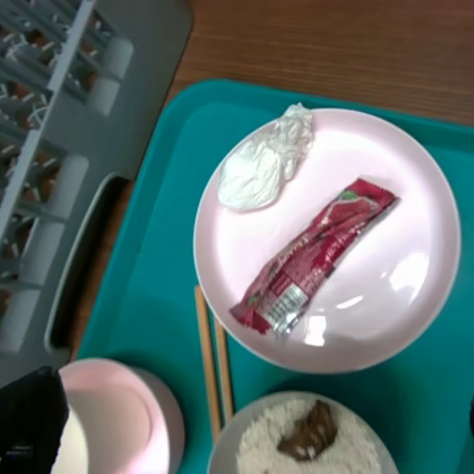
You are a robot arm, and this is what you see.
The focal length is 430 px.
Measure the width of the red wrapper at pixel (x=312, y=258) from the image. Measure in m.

approx. 0.035 m

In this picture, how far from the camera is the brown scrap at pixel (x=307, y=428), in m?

approx. 0.269 m

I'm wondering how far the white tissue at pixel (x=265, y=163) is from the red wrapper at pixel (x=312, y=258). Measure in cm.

approx. 7.4 cm

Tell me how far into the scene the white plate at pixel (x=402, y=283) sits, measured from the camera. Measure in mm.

approx. 287 mm

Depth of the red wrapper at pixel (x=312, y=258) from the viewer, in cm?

approx. 29.6 cm

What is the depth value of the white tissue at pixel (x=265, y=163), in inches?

approx. 11.8 in

